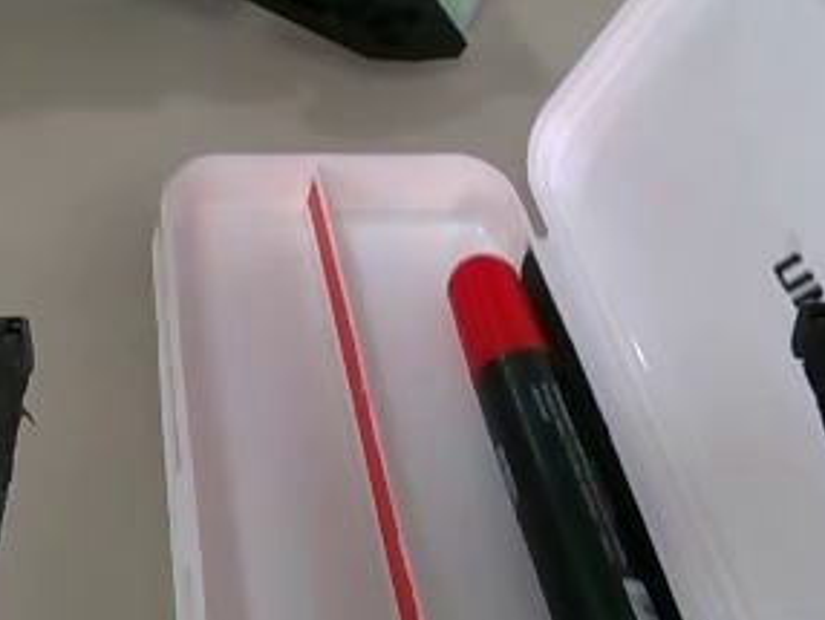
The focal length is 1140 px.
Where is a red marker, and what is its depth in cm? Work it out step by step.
Position in the image: (575, 552)
Edges: (535, 563), (619, 532)
Size in pixels = √((619 − 535)² + (563 − 532)²) = 90 px
Actual size ≈ 1.6 cm
Distance from the camera = focal length × actual size ÷ size in pixels = 1140 × 1.6 ÷ 90 = 20.3 cm
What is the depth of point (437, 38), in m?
0.331
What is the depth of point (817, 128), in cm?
20.4
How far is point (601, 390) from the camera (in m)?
0.231
